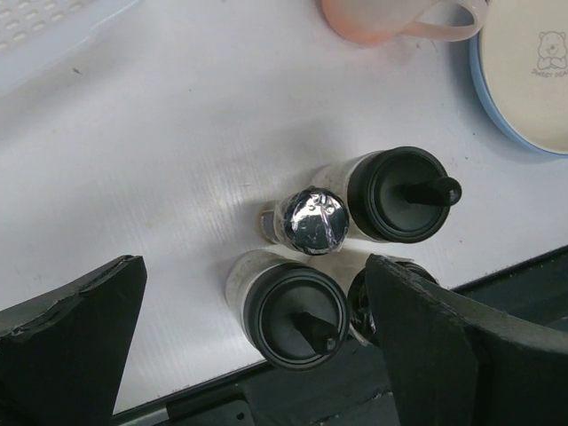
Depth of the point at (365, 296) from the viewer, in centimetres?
23.8
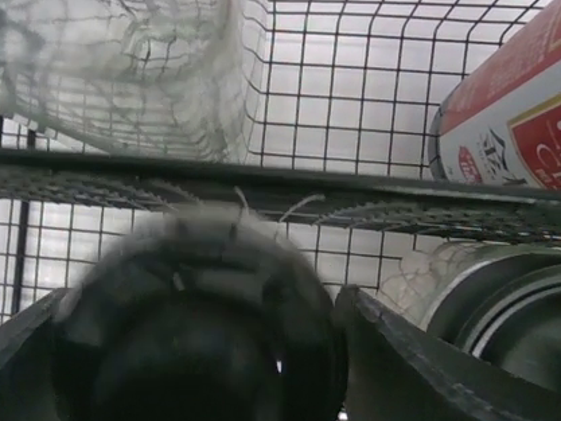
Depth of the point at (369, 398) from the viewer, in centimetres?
12.1
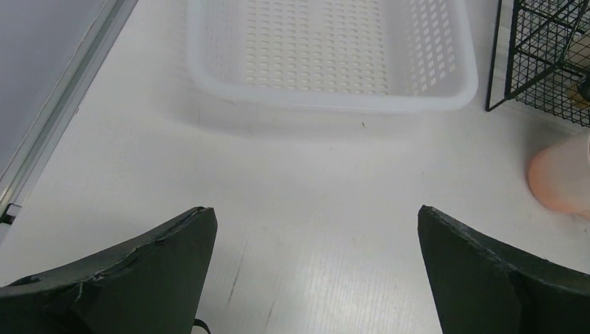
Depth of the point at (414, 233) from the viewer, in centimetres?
38.3
